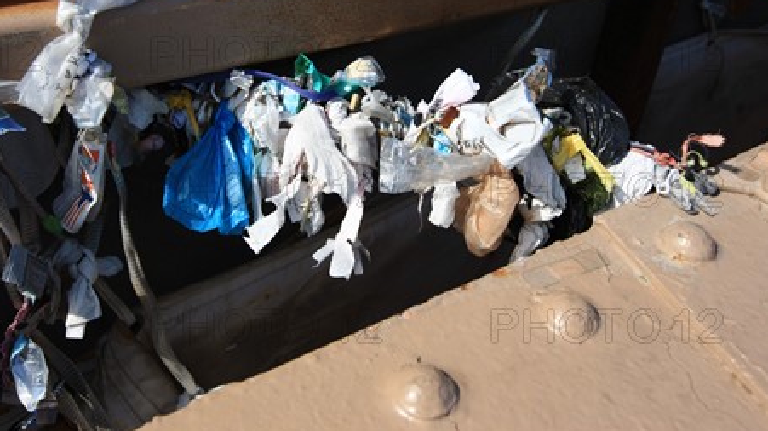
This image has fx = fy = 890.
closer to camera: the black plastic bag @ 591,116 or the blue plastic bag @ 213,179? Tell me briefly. The blue plastic bag.
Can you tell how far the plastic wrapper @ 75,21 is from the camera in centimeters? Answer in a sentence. It's 91.2 centimetres away.
